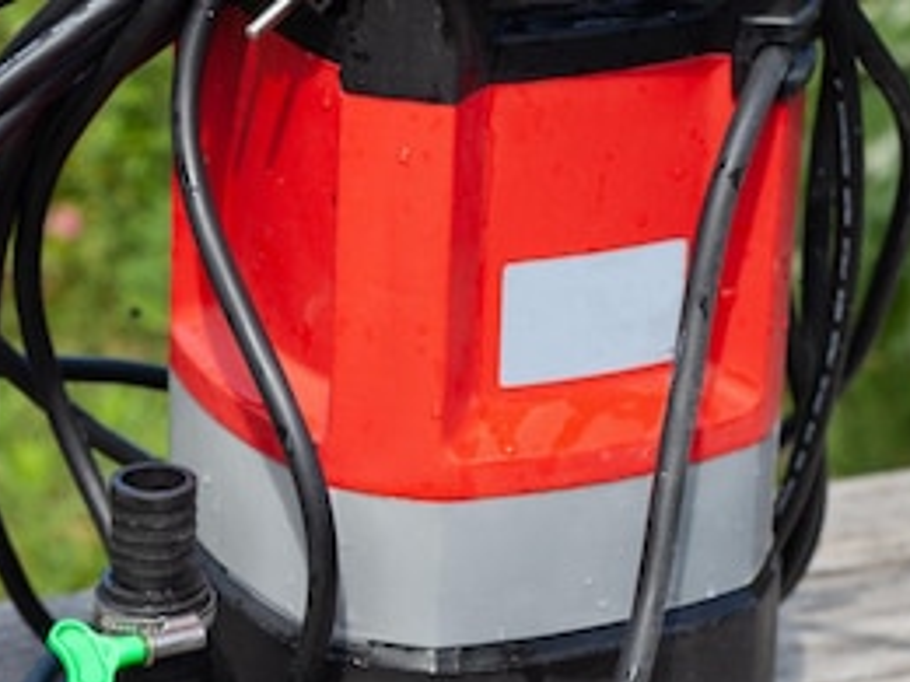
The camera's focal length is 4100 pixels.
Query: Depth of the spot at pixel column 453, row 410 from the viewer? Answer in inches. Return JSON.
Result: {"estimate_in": 42.7}
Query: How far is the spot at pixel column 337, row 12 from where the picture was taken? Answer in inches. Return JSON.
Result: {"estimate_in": 41.8}
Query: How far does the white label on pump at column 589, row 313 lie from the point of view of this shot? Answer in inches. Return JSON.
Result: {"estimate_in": 42.6}
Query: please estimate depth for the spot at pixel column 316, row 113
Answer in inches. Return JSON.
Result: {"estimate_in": 42.4}
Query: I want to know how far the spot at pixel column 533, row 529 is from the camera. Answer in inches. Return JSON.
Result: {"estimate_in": 43.2}
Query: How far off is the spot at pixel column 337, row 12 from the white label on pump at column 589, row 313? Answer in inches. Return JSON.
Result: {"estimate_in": 4.1}
